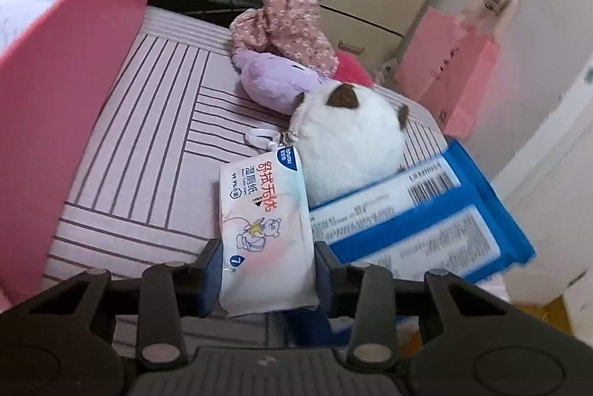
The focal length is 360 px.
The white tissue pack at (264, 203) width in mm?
38 mm.
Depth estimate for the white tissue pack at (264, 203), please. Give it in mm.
157 mm.
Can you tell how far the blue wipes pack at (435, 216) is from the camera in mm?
155 mm.
